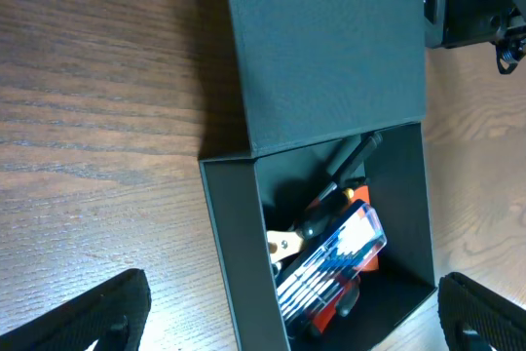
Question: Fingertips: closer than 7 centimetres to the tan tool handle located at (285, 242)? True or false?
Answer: false

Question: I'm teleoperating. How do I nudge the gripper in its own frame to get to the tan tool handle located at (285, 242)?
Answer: left 0.8 centimetres, then down 9.0 centimetres, then forward 13.8 centimetres

